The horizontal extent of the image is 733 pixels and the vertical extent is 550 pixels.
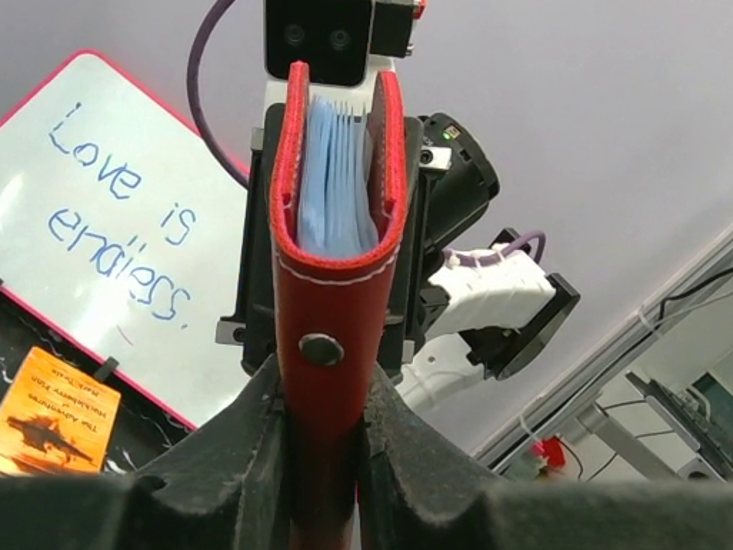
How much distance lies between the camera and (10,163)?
27.01 inches

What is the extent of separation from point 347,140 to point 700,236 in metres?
0.789

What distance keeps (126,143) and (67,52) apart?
0.168 m

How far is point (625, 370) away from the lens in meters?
0.820

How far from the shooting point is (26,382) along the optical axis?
58.2 cm

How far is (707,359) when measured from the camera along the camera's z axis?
3945 millimetres

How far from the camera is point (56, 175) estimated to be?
0.702 metres

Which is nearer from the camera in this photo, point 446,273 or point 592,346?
point 446,273

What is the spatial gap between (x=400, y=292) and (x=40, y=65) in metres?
0.767

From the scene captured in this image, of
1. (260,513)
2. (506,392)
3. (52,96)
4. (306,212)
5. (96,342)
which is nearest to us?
(260,513)

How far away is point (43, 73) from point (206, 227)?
12.35 inches

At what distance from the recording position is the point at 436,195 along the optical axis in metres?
0.324

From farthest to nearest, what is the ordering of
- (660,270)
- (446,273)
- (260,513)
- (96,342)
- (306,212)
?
1. (660,270)
2. (96,342)
3. (446,273)
4. (306,212)
5. (260,513)

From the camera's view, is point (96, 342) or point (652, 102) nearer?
point (96, 342)

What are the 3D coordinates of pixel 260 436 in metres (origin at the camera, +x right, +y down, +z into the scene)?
(-0.016, 0.025, 0.092)

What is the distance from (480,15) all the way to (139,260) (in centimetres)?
49.3

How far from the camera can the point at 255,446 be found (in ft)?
0.288

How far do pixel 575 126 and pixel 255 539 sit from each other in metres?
0.773

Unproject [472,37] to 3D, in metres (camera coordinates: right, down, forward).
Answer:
(0.124, -0.280, 0.745)

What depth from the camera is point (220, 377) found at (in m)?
0.720

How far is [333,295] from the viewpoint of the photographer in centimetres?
8.8

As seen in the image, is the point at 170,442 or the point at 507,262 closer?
the point at 507,262

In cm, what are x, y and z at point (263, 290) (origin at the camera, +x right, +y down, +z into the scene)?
(-4.0, 0.6, 23.5)
